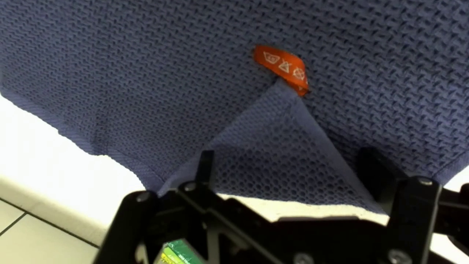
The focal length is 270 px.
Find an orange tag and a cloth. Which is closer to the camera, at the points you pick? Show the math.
Orange tag: at (280, 61), depth ≈ 14.6 cm
Cloth: at (136, 72), depth ≈ 18.8 cm
Comparison: 14.6 < 18.8
Closer: orange tag
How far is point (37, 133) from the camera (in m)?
0.29
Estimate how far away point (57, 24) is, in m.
0.19
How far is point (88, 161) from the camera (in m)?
0.28
